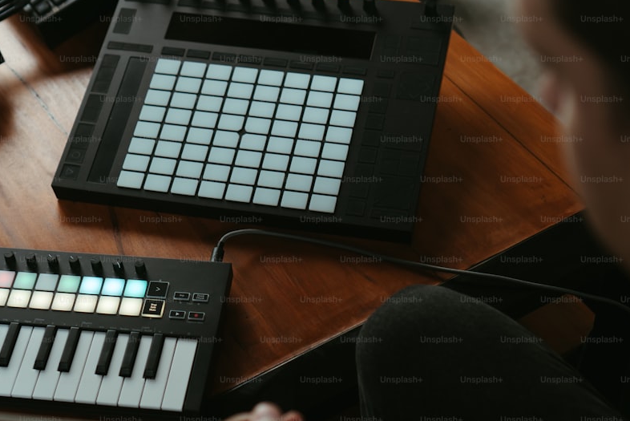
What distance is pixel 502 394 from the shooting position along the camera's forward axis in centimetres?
82

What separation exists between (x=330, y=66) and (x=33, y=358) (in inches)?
20.5

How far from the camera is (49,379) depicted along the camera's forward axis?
2.55 ft

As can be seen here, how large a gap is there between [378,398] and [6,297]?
1.50 feet

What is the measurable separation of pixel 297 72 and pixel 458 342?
0.40 meters

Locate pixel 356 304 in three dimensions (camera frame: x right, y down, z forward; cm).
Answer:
(5, 11, 87)

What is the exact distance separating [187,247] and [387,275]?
252mm

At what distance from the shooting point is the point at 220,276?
0.83 meters

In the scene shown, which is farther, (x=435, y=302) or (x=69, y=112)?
(x=69, y=112)

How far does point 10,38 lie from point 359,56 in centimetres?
54

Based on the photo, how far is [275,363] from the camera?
0.82 metres

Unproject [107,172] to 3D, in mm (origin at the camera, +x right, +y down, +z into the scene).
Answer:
(-267, -50, 914)

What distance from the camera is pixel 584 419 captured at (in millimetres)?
810

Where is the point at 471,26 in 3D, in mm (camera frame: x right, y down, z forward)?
(453, -532, 2125)

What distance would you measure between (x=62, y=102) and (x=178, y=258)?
0.33 m

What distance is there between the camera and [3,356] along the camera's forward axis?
78 cm

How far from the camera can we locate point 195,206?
89 cm

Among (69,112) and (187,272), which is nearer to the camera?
(187,272)

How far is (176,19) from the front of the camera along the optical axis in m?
1.02

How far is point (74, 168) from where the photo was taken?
917 millimetres

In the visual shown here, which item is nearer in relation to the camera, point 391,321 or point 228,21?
point 391,321
